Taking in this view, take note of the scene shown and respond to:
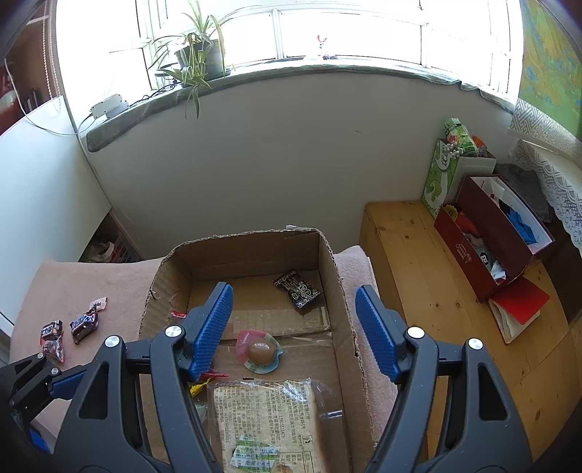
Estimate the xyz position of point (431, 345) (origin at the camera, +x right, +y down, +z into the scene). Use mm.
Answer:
(51, 42, 63)

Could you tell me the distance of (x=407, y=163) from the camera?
0.61 meters

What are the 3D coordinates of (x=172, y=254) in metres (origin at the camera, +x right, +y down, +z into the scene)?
(-0.125, 0.026, 0.211)

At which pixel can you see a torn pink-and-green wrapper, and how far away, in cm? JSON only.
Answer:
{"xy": [260, 351], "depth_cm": 17.6}

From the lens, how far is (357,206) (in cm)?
72.2

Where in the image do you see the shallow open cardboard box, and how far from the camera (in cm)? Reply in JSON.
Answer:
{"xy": [338, 286], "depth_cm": 17.2}

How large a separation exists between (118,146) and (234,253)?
0.63 m

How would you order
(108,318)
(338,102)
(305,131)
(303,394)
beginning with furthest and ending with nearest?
(305,131) > (338,102) > (108,318) > (303,394)

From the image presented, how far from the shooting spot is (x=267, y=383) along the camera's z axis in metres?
0.14

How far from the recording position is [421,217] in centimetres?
64.5

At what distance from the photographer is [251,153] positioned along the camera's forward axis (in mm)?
577

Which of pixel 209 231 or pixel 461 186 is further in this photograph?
pixel 209 231

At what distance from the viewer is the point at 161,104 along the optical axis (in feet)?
1.48

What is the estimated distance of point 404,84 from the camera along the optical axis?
0.44 metres

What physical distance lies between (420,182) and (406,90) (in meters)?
0.32

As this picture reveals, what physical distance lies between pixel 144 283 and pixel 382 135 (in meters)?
0.64

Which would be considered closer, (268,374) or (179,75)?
(268,374)

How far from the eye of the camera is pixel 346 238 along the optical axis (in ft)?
2.71

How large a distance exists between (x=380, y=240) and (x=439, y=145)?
1.135 feet
